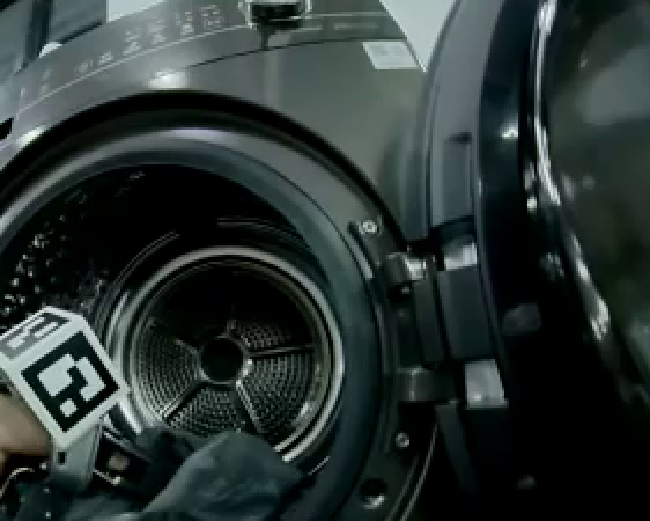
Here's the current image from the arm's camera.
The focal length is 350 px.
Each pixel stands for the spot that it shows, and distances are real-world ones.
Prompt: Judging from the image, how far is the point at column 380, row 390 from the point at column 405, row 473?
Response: 5.7 centimetres

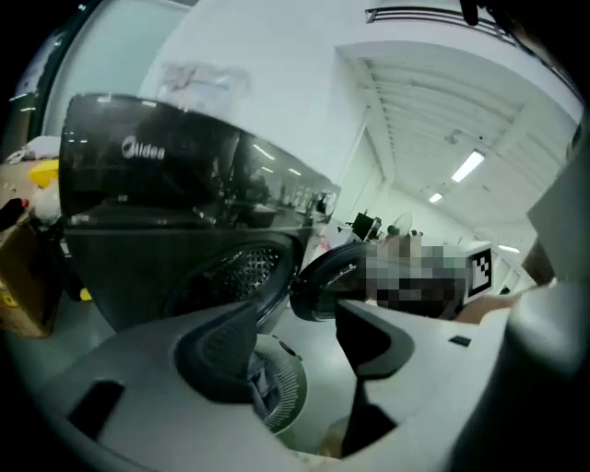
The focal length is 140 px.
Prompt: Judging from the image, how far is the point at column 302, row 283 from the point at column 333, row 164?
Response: 172.9 centimetres

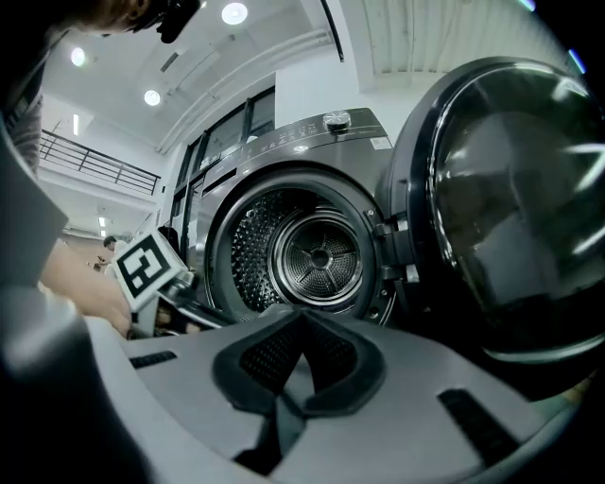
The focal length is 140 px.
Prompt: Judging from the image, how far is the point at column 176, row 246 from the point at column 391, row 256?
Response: 351.6 centimetres

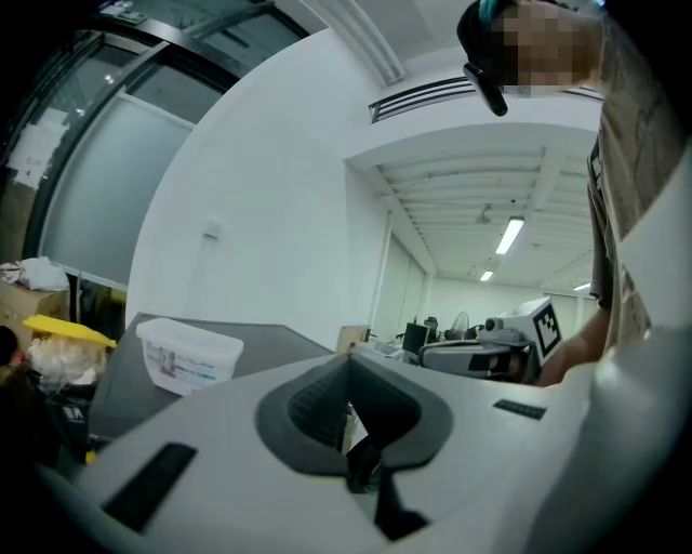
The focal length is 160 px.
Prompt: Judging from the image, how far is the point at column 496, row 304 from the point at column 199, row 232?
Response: 613.1 centimetres

